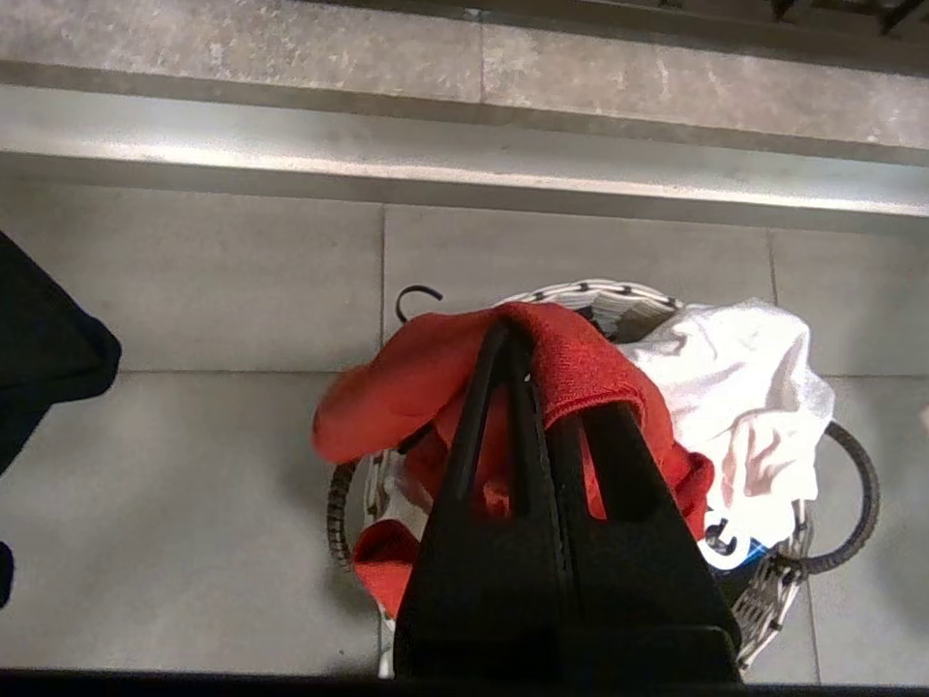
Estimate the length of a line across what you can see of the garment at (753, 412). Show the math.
True span ≈ 18.1 cm
Opposite edges: (695, 305), (801, 499)
Span in pixels = √((801 - 695)² + (499 - 305)²) = 221 px
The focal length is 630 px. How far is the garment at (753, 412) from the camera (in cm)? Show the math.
Distance = focal length × true span / span in pixels = 630 × 18.1 / 221 = 51.6 cm
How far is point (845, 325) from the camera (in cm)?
101.3
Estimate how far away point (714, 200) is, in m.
0.913
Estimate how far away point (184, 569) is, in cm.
76.5
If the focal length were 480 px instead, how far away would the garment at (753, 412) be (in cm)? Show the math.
Distance = focal length × true span / span in pixels = 480 × 18.1 / 221 = 39.3 cm
